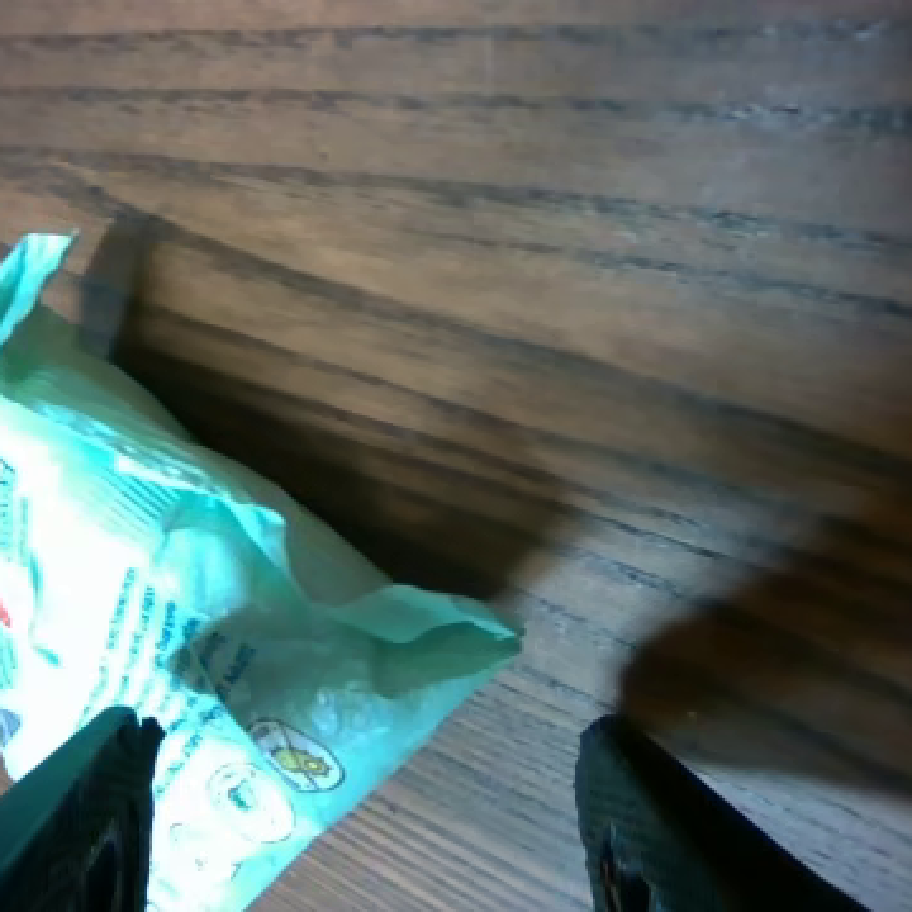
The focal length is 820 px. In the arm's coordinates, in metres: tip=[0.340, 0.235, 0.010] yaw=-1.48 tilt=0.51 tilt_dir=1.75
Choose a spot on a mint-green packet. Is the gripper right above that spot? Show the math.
Mint-green packet: at (148, 586)
Going straight down, the gripper lands at: (383, 754)
Offset right in the image ≈ -0.026 m
Offset up in the image ≈ 0.018 m
Image right, in the arm's axes = (cos(yaw), sin(yaw)) = (cos(-1.48), sin(-1.48)) = (0.091, -0.996)
Image up, in the arm's axes = (-sin(yaw), cos(yaw)) = (0.996, 0.091)
Move = offset right × image right + offset up × image up = -0.026 × (0.091, -0.996) + 0.018 × (0.996, 0.091) = (0.016, 0.028) m
Goal = tip + move = (0.340, 0.235) + (0.016, 0.028) = (0.356, 0.263) m
Length of the move = √(0.016² + 0.028²) = 0.032 m
Lined up (within 0.02 m)? 0.032 ≥ 0.02, so no
